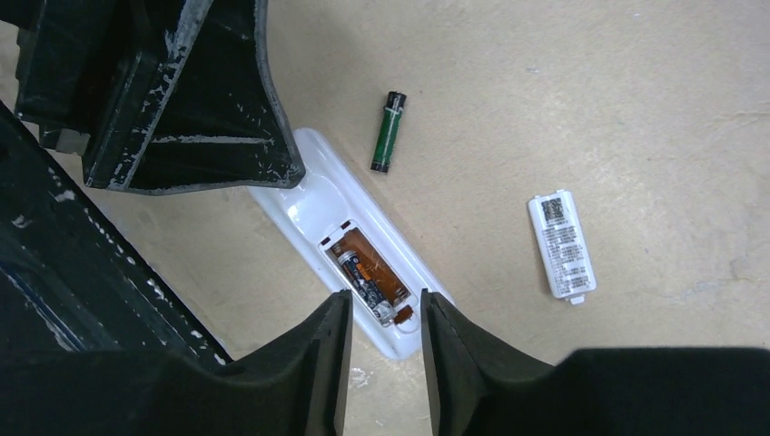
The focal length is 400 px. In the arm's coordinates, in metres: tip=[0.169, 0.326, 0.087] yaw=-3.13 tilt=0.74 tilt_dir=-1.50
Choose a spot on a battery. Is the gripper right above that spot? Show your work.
Battery: pixel (364, 285)
Where the gripper would land: (394, 265)
Gap right in the picture ≈ -0.016 m
Gap up in the picture ≈ -0.010 m
Picture right, in the arm's axes = (cos(yaw), sin(yaw)) = (cos(-3.13), sin(-3.13)) = (-1.000, -0.012)
Picture up, in the arm's axes = (-sin(yaw), cos(yaw)) = (0.012, -1.000)
Move = gap right · picture right + gap up · picture up = -0.016 · (-1.000, -0.012) + (-0.010) · (0.012, -1.000) = (0.016, 0.010) m
Goal = tip + move = (0.169, 0.326) + (0.016, 0.010) = (0.185, 0.336) m
Distance to move = √(0.016² + 0.010²) = 0.019 m
Lined up (within 0.02 m)? 0.019 < 0.02, so yes
